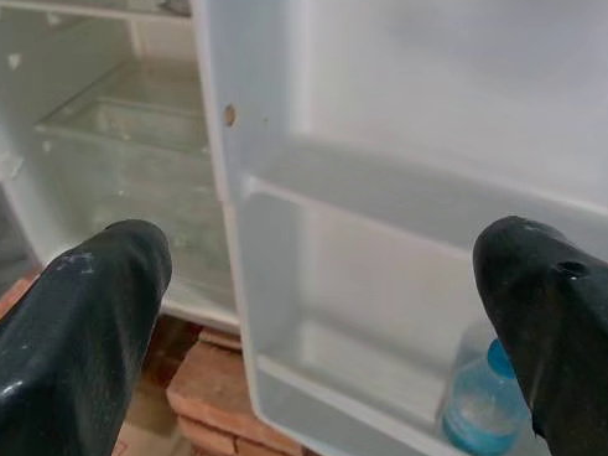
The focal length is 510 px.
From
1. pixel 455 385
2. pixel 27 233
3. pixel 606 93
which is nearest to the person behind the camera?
pixel 606 93

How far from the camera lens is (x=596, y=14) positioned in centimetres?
25.8

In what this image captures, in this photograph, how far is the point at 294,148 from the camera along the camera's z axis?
386 millimetres

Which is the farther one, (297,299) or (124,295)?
(297,299)

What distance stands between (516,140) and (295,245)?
0.739 ft

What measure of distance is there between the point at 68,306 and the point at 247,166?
32.0 centimetres

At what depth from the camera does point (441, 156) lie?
340mm

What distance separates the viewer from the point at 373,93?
0.34 m

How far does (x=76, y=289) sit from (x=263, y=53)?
302 mm

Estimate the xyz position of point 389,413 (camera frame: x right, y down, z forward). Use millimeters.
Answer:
(82, 179, 491)

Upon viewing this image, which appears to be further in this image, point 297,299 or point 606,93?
point 297,299

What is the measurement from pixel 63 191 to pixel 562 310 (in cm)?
84.8

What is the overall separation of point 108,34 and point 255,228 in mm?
585

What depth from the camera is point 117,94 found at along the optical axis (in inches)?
33.46

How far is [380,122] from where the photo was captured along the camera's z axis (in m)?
0.35

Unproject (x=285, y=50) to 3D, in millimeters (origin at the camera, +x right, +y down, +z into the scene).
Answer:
(-13, -123, 348)

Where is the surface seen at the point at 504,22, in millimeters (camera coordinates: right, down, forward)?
(110, -113, 278)

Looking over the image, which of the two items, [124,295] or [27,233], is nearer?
[124,295]

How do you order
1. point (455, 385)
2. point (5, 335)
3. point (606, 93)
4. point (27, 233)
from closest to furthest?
point (5, 335) → point (606, 93) → point (455, 385) → point (27, 233)

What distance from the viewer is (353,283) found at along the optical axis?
19.18 inches

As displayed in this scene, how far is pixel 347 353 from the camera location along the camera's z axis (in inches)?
21.66

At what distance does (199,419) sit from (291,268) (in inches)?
15.33

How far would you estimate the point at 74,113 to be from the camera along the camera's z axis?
78.9 centimetres
